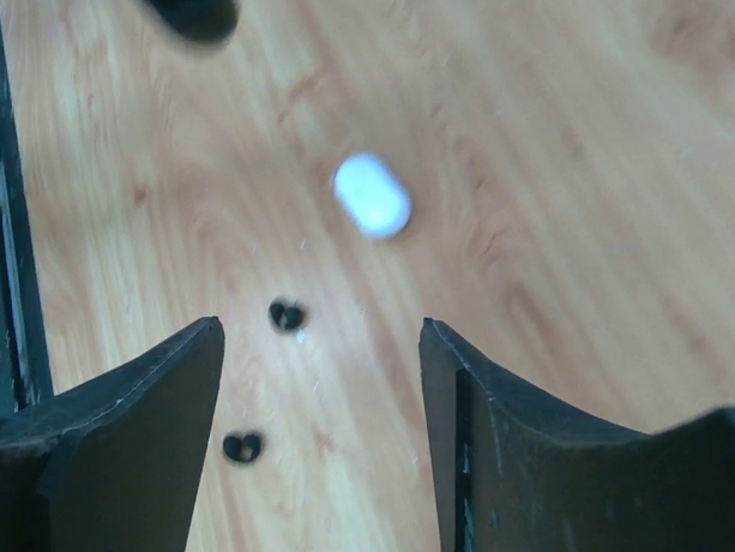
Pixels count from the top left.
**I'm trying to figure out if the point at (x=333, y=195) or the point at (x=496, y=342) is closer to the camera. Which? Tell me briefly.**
The point at (x=496, y=342) is nearer.

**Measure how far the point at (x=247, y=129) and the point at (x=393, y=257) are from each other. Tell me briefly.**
17.5 centimetres or so.

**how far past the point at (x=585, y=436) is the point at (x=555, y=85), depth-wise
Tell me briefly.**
Estimated 32.1 centimetres.

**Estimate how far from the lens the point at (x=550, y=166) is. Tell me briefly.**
The point at (x=550, y=166) sits about 36.9 centimetres away.

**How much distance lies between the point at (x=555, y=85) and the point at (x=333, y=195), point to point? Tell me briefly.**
Around 18.2 centimetres, point to point.

